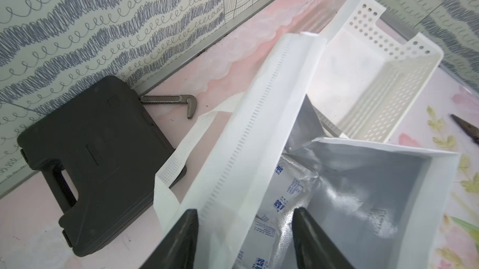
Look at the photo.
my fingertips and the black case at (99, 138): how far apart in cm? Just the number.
32.9

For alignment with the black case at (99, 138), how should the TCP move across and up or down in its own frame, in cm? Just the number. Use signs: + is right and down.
(-25.1, 8.0)

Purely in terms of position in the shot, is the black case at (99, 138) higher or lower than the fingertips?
higher

